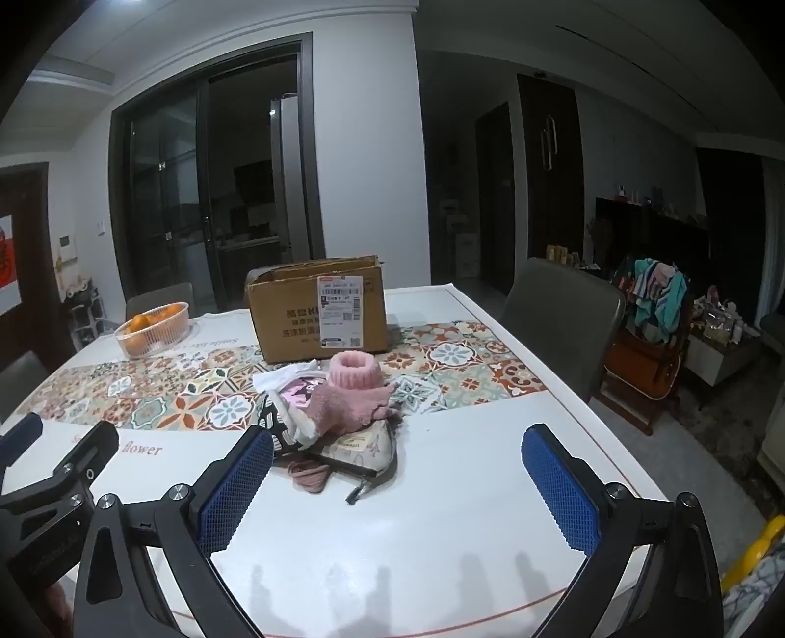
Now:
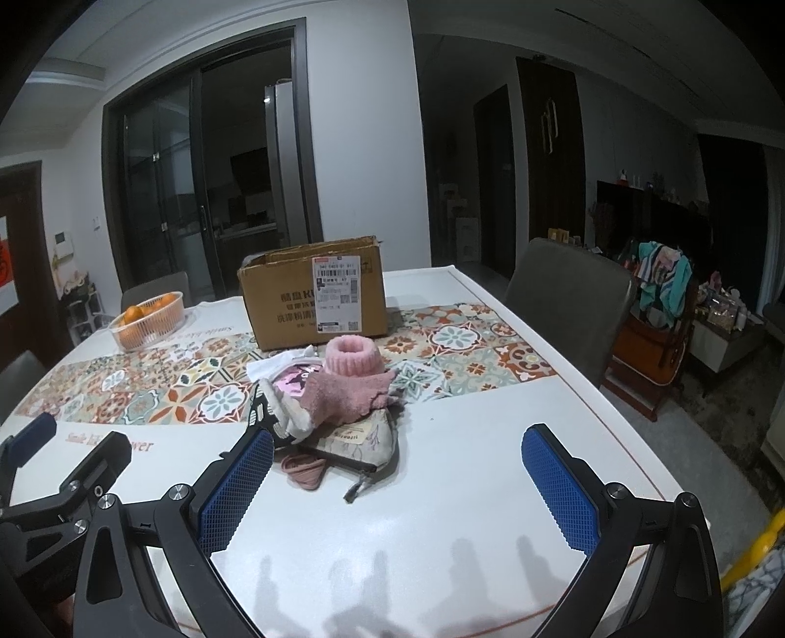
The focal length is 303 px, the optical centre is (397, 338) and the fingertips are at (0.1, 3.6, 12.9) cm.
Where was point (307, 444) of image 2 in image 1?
[313, 451]
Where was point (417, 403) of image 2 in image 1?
[414, 415]
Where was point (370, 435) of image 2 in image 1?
[371, 443]
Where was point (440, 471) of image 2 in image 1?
[435, 477]
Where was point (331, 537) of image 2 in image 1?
[333, 538]
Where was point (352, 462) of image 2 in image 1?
[354, 468]
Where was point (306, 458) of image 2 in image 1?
[311, 463]
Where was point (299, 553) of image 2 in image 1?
[302, 551]
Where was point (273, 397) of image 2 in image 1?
[282, 407]
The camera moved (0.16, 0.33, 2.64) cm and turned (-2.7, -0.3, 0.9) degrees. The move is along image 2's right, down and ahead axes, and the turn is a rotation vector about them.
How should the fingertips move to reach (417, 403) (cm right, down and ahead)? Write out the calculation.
Same point in image 1: (414, 415)
Lens distortion: small
Corrected for the turn = (414, 415) rotated by (2.7, 0.3, -0.9) degrees = (416, 400)
Shift in y = 400 − 403 = -3 px, too small to triangulate
Depth ≈ 35.3 cm
Right of the camera = (x − centre x) × depth / focal length = (417 − 397) × 35.3 / 303 = 2.3 cm
Down from the camera = (y − centre y) × depth / focal length = (403 − 338) × 35.3 / 303 = 7.6 cm
Offset = (right, down, depth) − fingertips = (2.3, 7.6, 35.3) − (0.1, 3.6, 12.9) = (2.2, 4.0, 22.4) cm
If I closed now, would that point be between the fingertips? no
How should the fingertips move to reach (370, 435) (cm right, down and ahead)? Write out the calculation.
Same point in image 1: (371, 443)
Lens distortion: small
Corrected for the turn = (371, 443) rotated by (2.7, 0.3, -0.9) degrees = (374, 428)
Shift in y = 428 − 435 = -7 px, too small to triangulate
Depth ≈ 27.4 cm
Right of the camera ≈ -2.5 cm
Down from the camera ≈ 9.1 cm
Offset = (right, down, depth) − fingertips = (-2.5, 9.1, 27.4) − (0.1, 3.6, 12.9) = (-2.6, 5.5, 14.5) cm
If I closed now, would that point be between the fingertips? no
